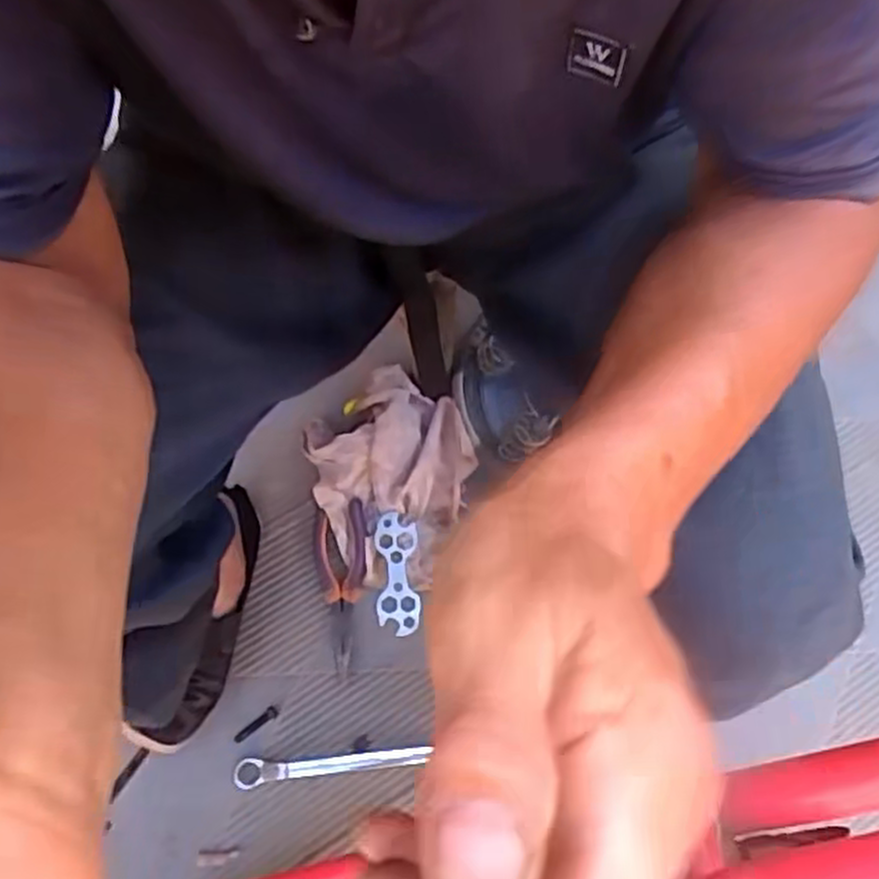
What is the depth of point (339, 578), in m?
0.778
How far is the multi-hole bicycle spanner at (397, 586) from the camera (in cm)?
79.7
